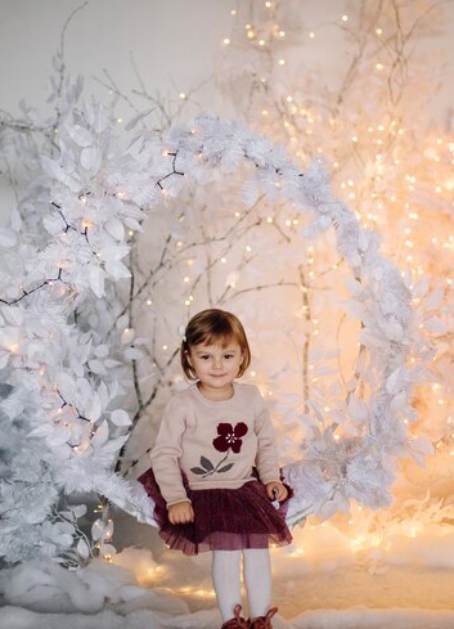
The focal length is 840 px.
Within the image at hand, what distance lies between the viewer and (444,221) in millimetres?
3119

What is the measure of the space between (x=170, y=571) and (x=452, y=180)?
1.71 meters

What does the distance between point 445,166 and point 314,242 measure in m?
0.57

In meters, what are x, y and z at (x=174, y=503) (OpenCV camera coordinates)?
(-0.13, 0.46, 2.03)

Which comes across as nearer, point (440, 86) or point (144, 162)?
point (144, 162)

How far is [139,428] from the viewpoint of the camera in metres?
3.35

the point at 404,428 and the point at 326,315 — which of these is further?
the point at 326,315

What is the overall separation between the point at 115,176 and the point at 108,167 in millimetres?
33

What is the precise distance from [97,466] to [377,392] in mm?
767

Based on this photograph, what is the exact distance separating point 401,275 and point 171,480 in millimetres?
853

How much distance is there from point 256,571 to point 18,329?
2.76 feet

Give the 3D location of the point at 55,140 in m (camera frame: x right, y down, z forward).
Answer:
(-0.64, -0.65, 3.15)

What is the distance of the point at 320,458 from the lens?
230 cm

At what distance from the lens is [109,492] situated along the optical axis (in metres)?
2.20

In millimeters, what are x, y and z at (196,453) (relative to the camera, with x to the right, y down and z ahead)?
(-78, 352, 2128)

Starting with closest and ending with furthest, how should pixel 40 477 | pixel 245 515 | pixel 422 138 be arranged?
pixel 245 515 → pixel 40 477 → pixel 422 138

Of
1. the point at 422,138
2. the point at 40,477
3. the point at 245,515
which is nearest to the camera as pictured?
the point at 245,515

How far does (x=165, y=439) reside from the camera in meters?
2.12

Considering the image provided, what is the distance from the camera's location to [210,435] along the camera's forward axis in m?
2.13

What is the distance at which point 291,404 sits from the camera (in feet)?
9.07

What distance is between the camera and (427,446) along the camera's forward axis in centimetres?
217

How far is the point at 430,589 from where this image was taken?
96.4 inches
